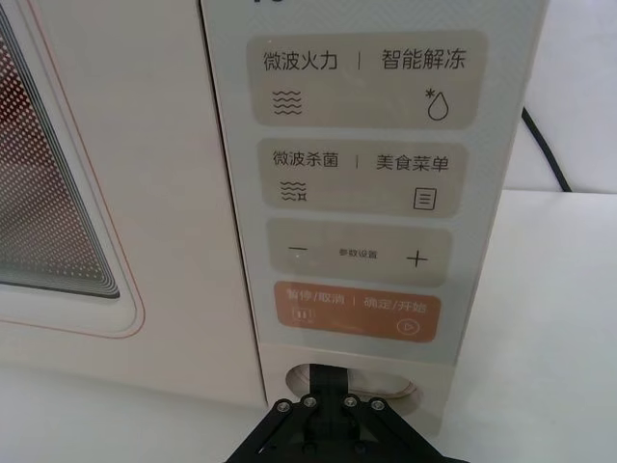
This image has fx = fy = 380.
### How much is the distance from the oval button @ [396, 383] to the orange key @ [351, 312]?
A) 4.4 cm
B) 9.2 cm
A

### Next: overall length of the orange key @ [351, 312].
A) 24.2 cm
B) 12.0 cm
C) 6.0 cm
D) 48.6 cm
C

